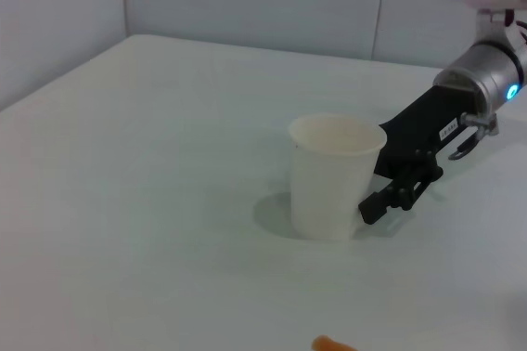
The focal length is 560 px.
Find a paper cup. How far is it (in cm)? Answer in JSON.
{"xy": [331, 189], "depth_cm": 40.8}
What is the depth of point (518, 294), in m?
0.40
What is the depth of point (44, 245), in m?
0.41
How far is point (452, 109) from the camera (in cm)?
45.9
